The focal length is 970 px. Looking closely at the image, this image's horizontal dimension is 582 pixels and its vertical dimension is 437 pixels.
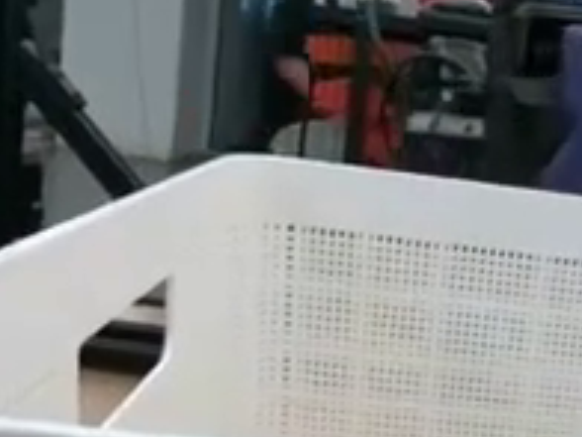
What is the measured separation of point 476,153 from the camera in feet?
1.79

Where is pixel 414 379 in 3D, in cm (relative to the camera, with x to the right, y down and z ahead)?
(5.0, 6.6, 39.2)

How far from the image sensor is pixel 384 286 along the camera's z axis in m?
0.39

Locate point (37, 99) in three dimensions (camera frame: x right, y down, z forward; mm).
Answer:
(-174, -84, 772)

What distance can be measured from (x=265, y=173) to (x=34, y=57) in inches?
16.48

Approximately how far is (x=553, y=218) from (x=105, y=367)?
503mm

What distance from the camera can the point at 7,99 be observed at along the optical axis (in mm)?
765

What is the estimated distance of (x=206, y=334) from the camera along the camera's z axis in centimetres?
33.5

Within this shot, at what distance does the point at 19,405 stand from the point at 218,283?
0.16 metres

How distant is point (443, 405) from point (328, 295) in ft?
0.21

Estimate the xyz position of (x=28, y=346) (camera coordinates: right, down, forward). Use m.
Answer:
(-0.047, 0.024, 0.198)

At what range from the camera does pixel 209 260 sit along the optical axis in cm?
33.8

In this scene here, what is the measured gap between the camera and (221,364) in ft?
1.15

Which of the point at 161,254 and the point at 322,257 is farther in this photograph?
the point at 322,257

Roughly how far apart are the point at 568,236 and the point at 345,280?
0.09 metres

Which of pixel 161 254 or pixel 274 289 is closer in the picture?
pixel 161 254

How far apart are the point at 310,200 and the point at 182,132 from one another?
15.902ft

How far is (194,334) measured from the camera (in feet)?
1.07

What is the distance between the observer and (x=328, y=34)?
2.77 meters

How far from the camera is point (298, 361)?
0.40 meters
